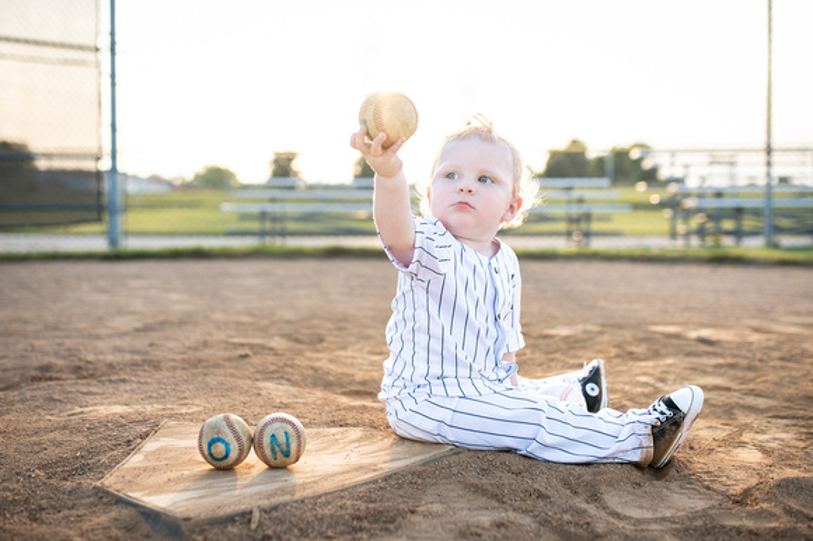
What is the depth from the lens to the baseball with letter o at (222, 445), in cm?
202.9
